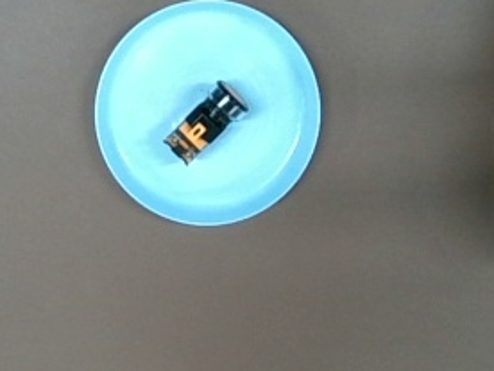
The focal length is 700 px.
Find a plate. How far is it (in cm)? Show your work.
Pixel: (149, 171)
Endpoints: (95, 112), (321, 112)
Span in the image = 321 - 95 = 226 px
Actual span ≈ 18.7 cm
Depth = focal length × actual span / span in the image = 700 × 18.7 / 226 = 57.9 cm
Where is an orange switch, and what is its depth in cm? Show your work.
Pixel: (208, 120)
Endpoints: (176, 153), (237, 92)
Span in the image = √((237 - 176)² + (153 - 92)²) = 86 px
Actual span ≈ 6.8 cm
Depth = focal length × actual span / span in the image = 700 × 6.8 / 86 = 55.3 cm
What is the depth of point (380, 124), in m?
0.590
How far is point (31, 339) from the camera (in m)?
0.633
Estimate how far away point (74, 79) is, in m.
0.582
